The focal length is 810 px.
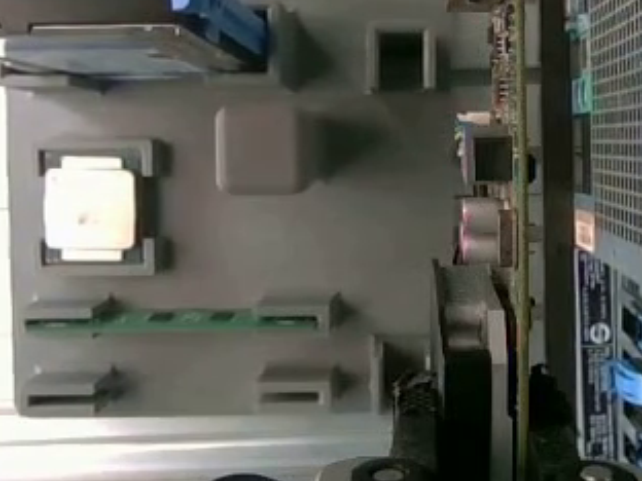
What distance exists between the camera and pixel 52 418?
1.452 ft

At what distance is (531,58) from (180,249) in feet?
0.652

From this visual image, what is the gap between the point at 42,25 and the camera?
259 mm

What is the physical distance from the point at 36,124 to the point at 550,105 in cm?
25.2

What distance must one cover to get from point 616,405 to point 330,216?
0.168 meters

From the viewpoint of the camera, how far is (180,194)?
413mm

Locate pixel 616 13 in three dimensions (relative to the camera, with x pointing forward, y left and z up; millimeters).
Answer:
(291, -112, 86)

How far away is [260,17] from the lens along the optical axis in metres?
0.359

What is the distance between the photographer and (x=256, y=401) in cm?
40.0

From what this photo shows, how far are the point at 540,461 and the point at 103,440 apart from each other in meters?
0.355

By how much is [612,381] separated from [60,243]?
26.2 cm

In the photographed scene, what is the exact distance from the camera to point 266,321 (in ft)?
1.297

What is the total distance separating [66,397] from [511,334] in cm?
31.3

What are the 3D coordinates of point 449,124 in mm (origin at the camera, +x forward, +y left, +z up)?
(397, -64, 58)

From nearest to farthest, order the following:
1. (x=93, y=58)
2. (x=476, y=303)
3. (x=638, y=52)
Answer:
(x=476, y=303), (x=638, y=52), (x=93, y=58)

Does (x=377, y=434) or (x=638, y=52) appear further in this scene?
(x=377, y=434)

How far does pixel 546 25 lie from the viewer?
1.220 ft

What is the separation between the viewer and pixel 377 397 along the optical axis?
376 mm

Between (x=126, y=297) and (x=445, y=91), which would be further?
(x=126, y=297)

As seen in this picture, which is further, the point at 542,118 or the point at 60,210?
the point at 60,210

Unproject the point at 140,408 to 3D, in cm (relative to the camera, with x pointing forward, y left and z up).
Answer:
(42.9, 8.8, -8.3)

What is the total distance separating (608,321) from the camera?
385 millimetres

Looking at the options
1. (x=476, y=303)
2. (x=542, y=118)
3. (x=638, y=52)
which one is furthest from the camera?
(x=542, y=118)
